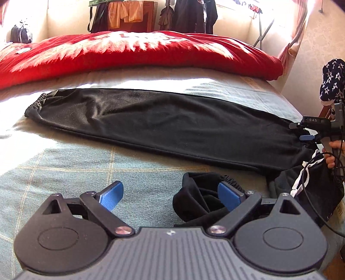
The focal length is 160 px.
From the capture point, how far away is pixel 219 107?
1.333 feet

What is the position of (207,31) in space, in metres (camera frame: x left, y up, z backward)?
(-0.452, 1.416, -1.594)

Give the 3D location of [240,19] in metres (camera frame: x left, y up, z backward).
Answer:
(-1.115, 2.018, -1.801)

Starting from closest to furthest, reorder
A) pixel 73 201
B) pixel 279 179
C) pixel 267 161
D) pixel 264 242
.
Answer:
1. pixel 264 242
2. pixel 73 201
3. pixel 279 179
4. pixel 267 161

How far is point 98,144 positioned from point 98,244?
0.259 meters

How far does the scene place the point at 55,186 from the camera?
0.208 metres

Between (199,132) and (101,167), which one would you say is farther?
(199,132)

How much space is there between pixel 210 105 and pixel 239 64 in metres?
0.417

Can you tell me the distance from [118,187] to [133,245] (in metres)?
0.083

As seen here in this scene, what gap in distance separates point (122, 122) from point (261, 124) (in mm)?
363

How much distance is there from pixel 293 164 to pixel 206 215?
0.876 ft

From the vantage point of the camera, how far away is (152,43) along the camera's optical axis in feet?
1.815

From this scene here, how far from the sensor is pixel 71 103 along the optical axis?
372 millimetres

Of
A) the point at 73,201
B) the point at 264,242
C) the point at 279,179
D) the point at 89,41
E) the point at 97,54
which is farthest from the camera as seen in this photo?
the point at 89,41

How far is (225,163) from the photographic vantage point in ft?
0.869

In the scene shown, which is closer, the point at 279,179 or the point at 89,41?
the point at 279,179

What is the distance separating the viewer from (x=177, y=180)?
0.816 feet

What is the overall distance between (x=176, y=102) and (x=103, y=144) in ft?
0.705

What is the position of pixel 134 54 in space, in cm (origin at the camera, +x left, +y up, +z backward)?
(13.5, 33.9, -52.0)

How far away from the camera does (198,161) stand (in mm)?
274

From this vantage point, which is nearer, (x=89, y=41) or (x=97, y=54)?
(x=97, y=54)

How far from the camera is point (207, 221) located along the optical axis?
0.165 metres

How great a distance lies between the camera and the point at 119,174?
0.241 metres
